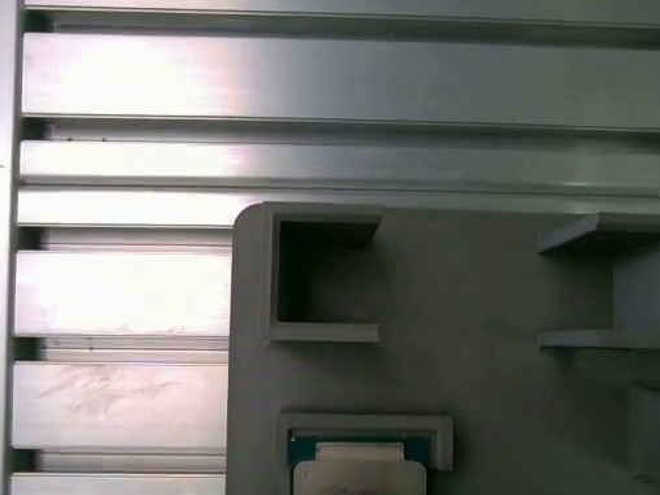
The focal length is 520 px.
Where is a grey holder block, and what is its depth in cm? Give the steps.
Pixel: (655, 255)
Edges: (623, 215), (623, 348)
Size in the image = 348 - 215 = 133 px
Actual size ≈ 3.8 cm
Distance = focal length · actual size / size in the image = 520 · 3.8 / 133 = 14.9 cm
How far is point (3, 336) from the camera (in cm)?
18.5
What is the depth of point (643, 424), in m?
0.179
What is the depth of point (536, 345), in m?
0.183
